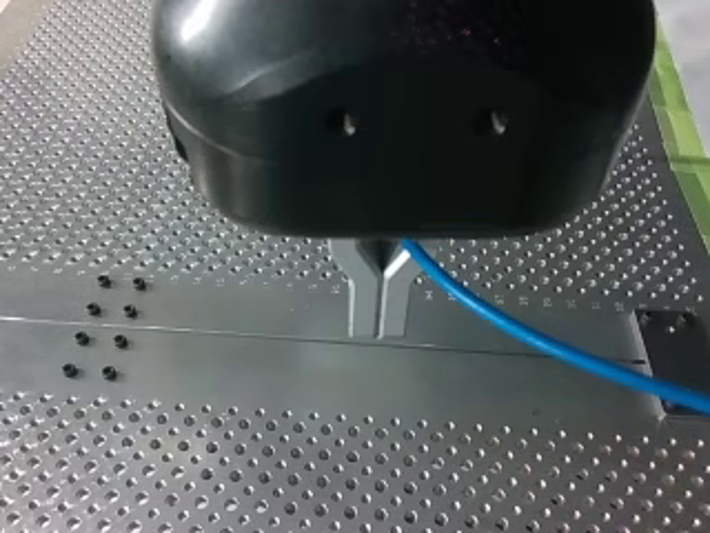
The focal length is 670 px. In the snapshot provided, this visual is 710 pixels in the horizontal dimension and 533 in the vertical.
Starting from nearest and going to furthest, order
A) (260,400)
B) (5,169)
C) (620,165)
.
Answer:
(260,400), (5,169), (620,165)

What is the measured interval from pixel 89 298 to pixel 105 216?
0.10m

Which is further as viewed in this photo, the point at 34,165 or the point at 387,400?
the point at 34,165

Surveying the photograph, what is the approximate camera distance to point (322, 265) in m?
0.59

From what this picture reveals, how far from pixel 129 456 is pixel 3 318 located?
173 mm

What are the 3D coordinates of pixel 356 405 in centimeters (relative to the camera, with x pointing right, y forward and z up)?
(0.1, 50.0, -10.3)

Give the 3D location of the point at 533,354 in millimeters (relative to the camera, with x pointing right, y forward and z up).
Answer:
(142, 540, -70)

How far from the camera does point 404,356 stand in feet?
1.75

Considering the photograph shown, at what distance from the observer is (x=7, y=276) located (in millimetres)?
566

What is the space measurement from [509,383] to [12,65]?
66.0 centimetres

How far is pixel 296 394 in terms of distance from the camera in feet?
1.65

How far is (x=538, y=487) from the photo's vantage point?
18.35 inches

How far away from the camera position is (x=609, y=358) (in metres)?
0.54

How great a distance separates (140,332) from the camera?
0.53 m

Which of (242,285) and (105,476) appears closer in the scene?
(105,476)

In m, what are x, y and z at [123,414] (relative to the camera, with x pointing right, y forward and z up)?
(-0.169, 0.484, -0.108)

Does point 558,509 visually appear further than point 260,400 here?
No

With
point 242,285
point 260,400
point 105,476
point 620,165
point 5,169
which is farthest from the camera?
point 620,165

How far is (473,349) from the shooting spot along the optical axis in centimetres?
54.0

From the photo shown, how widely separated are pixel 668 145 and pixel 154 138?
542mm

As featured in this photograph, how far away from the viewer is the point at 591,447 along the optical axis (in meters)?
0.49

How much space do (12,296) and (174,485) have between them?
0.23 m
